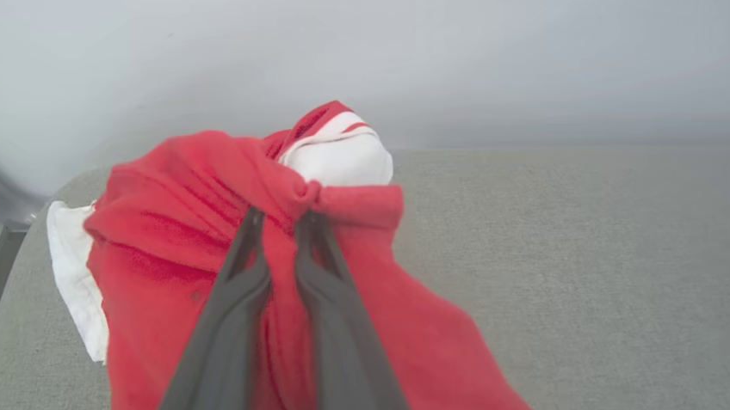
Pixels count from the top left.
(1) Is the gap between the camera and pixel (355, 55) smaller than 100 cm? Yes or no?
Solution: Yes.
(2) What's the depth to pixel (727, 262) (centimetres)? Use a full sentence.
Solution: The distance from the camera to pixel (727, 262) comes out to 41.6 cm.
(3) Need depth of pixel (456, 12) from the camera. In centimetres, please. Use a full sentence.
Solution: The distance from the camera to pixel (456, 12) is 44.6 cm.
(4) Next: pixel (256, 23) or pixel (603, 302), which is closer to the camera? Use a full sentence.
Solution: Of pixel (256, 23) and pixel (603, 302), nearest the camera position is pixel (603, 302).
